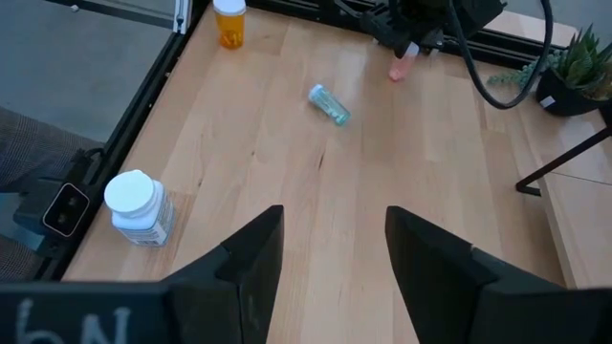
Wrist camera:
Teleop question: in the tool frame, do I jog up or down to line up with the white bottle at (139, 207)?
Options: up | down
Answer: down
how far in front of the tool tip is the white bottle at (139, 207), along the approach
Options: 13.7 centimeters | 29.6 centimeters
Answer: 13.7 centimeters
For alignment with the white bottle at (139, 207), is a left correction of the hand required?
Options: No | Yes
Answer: Yes
